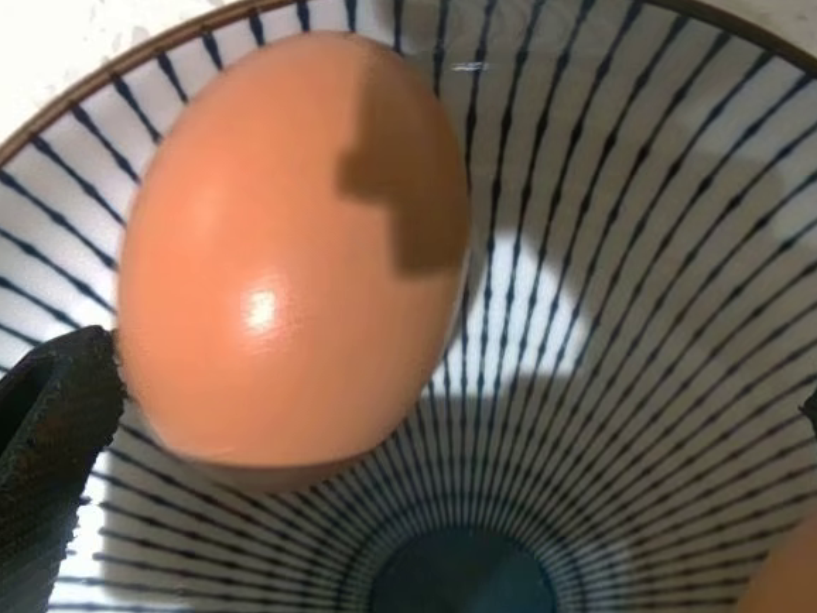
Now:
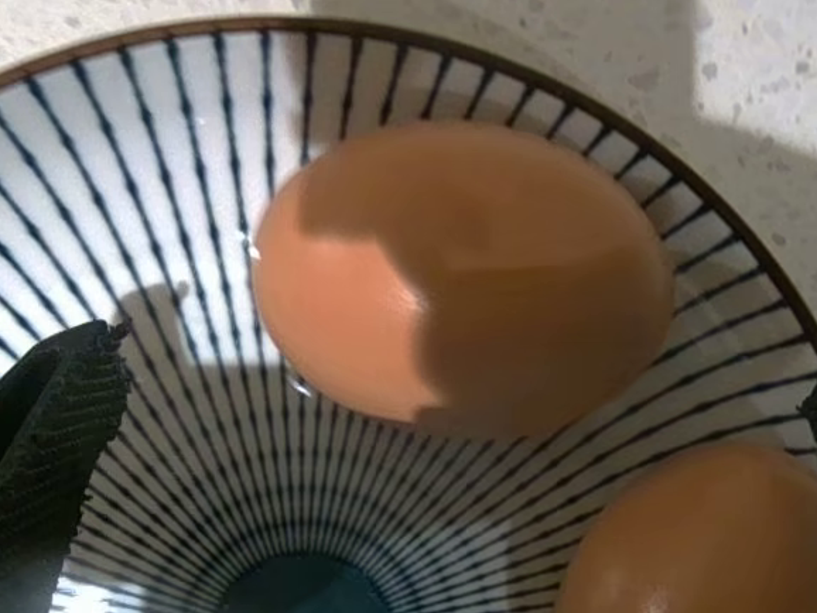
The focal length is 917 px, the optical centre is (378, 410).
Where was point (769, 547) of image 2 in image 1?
out of view
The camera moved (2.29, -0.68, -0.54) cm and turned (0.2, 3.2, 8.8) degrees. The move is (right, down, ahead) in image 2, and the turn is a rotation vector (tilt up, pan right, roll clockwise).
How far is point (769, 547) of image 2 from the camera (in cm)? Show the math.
In image 1: out of view, so can't triangulate
Depth ≈ 12.7 cm
